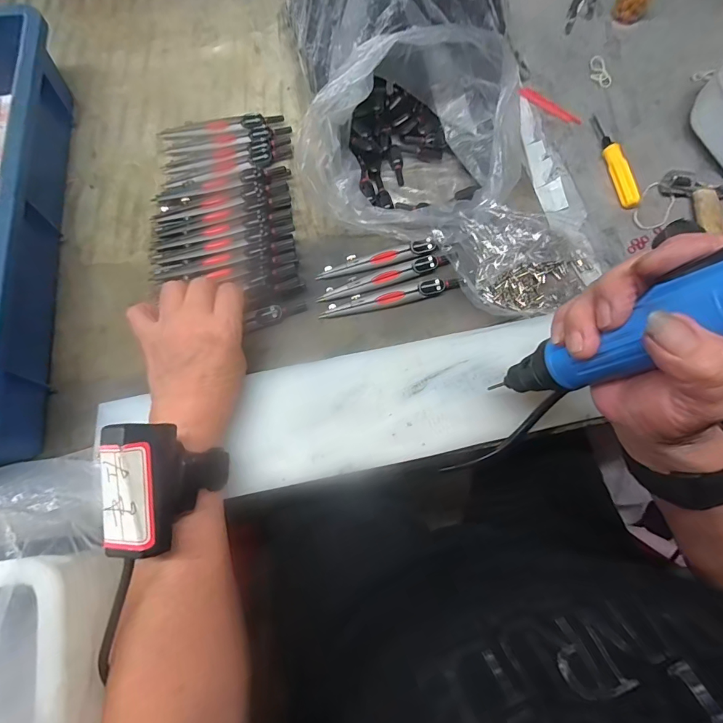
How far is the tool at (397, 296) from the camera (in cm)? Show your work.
Edges: (319, 317), (459, 281)
Physical size across the view ~ 12.7 cm
Apparent size = sqrt((459 - 319)**2 + (317 - 281)**2) = 145 px
Focal length ~ 400 px
Distance from the camera = focal length * physical size / apparent size = 400 * 12.7 / 145 = 35.0 cm
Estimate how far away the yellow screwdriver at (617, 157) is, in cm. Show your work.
Edges: (594, 115), (630, 210)
Physical size across the view ~ 10.4 cm
Apparent size = sqrt((630 - 594)**2 + (210 - 115)**2) = 102 px
Distance from the camera = focal length * physical size / apparent size = 400 * 10.4 / 102 = 40.8 cm
